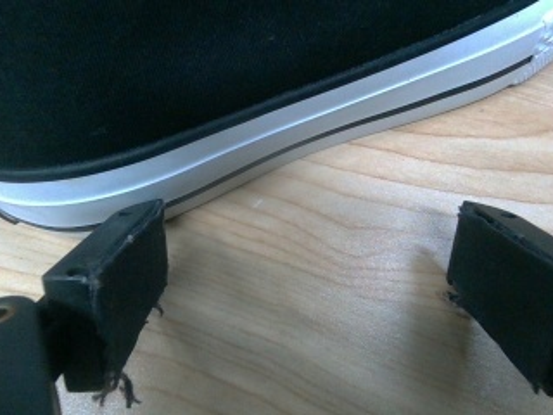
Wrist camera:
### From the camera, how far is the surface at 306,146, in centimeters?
11.4 centimetres.

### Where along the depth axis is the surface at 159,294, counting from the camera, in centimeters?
8.3 centimetres.

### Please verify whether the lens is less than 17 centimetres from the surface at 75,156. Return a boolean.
True

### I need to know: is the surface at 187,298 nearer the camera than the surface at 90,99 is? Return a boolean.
False

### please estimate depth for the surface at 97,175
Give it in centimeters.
8.1 centimetres.

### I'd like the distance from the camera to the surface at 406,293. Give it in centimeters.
10.1 centimetres.

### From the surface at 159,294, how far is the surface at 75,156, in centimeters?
3.5 centimetres.

